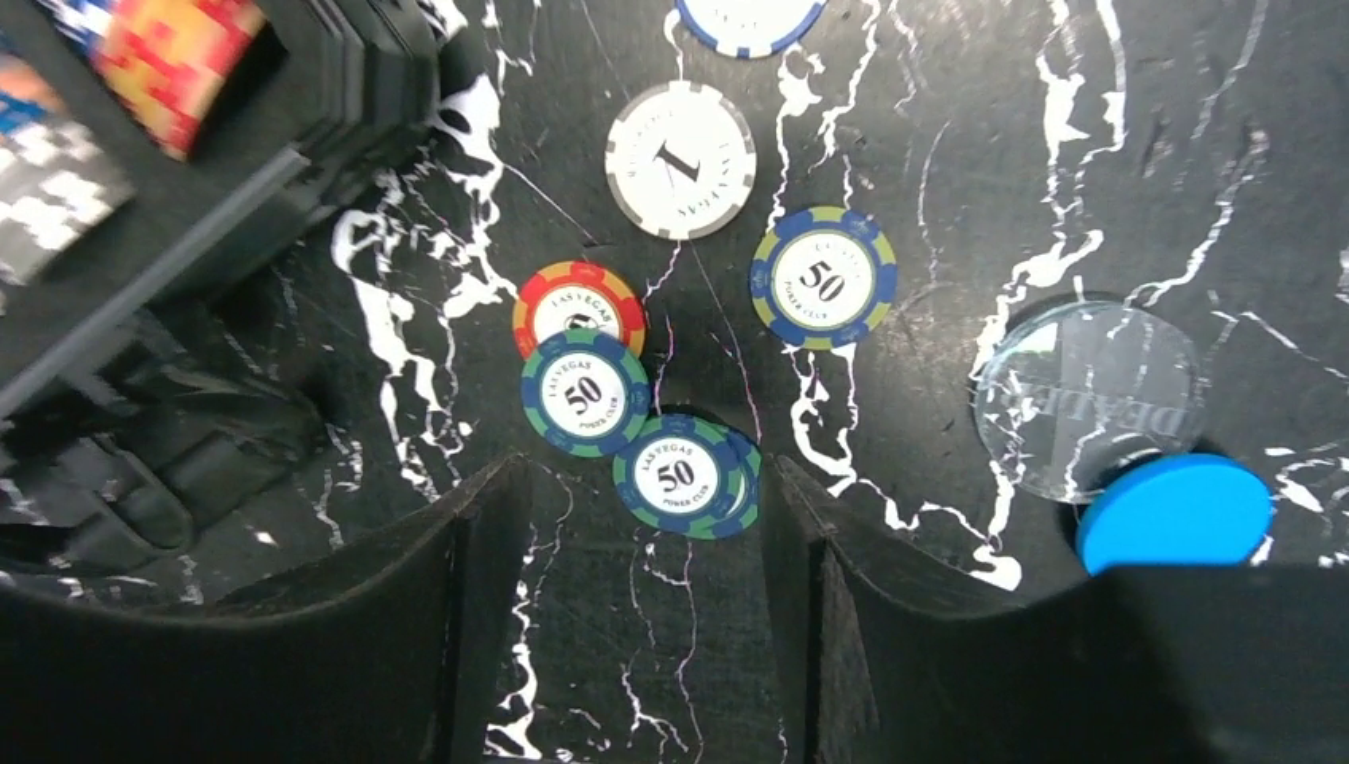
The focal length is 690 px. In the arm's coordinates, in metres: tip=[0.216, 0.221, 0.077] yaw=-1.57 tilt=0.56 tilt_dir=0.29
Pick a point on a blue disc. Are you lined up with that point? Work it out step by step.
Blue disc: pixel (1174, 511)
Where the gripper would land: (684, 378)
Offset right in the image ≈ 0.139 m
Offset up in the image ≈ -0.028 m
Image right, in the arm's axes = (cos(yaw), sin(yaw)) = (cos(-1.57), sin(-1.57)) = (0.001, -1.000)
Image up, in the arm's axes = (-sin(yaw), cos(yaw)) = (1.000, 0.001)
Move = offset right × image right + offset up × image up = 0.139 × (0.001, -1.000) + (-0.028) × (1.000, 0.001) = (-0.028, -0.139) m
Goal = tip + move = (0.216, 0.221) + (-0.028, -0.139) = (0.188, 0.082) m
Length of the move = √((-0.028)² + (-0.139)²) = 0.142 m
Lined up (within 0.02 m)? 0.142 ≥ 0.02, so no
